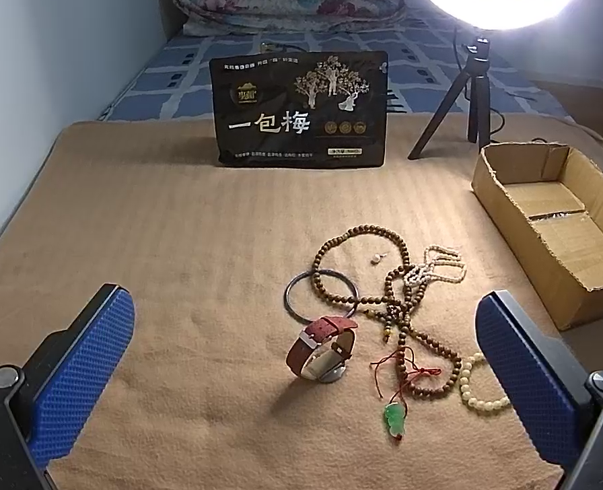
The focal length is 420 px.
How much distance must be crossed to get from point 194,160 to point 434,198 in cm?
33.9

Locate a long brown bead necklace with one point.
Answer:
[394,287]

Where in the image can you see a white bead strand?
(437, 267)

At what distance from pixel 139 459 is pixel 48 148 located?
20.37 inches

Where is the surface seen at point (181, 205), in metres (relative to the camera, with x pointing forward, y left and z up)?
(0.503, 0.150, 0.047)

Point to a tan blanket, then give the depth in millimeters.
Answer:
[178, 422], 304 millimeters

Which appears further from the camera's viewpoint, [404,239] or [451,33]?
[451,33]

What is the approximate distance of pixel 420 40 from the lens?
3.559 ft

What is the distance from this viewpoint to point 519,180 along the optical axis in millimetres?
524

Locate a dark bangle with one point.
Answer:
(289, 306)

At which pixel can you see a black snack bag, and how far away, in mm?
(299, 109), 532 mm

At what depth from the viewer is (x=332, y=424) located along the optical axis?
30.7 cm

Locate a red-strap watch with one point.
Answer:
(323,348)

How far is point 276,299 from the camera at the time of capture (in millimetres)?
400

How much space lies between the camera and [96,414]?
30.0 centimetres

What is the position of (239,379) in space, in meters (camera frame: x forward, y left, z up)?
(0.335, 0.051, -0.115)

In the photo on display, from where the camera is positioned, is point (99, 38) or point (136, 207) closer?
point (136, 207)

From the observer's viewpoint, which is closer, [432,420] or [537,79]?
[432,420]

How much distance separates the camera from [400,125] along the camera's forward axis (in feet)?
2.143

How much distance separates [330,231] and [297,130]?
6.36 inches

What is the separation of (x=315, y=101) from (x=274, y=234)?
0.193 m

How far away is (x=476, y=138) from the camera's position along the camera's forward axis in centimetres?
61.7

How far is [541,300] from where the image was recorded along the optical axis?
1.240 ft
